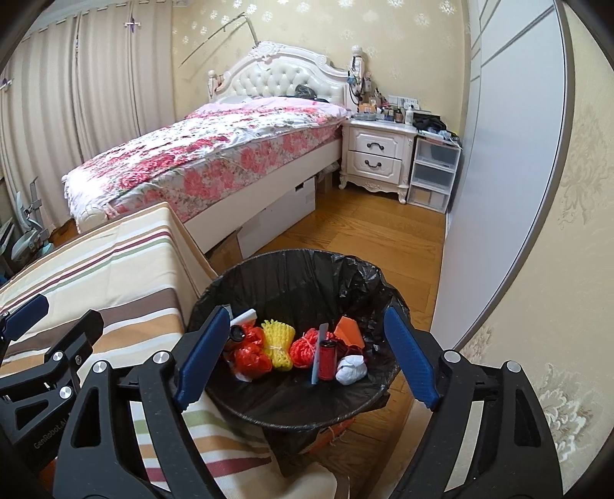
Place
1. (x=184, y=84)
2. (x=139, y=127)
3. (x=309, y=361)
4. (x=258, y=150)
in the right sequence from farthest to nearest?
(x=184, y=84) → (x=139, y=127) → (x=258, y=150) → (x=309, y=361)

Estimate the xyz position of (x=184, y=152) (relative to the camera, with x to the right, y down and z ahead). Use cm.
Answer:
(-44.3, -34.0, 71.6)

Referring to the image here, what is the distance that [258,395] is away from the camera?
24.5 centimetres

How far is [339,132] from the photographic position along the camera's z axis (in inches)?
61.71

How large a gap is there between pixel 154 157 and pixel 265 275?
2.307 feet

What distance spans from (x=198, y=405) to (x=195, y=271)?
13.33 inches

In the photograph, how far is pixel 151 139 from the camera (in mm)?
1166

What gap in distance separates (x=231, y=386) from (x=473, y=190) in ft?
3.26

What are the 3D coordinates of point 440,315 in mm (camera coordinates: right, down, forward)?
(486, 249, 745)

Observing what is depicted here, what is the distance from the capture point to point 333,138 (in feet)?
4.97

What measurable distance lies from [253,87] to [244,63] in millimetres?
346

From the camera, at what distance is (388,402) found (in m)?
0.63

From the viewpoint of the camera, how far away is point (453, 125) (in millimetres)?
1458

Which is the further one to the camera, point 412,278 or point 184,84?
point 184,84

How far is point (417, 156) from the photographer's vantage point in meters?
1.45

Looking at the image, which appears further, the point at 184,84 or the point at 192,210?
the point at 184,84

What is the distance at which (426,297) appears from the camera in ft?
3.19

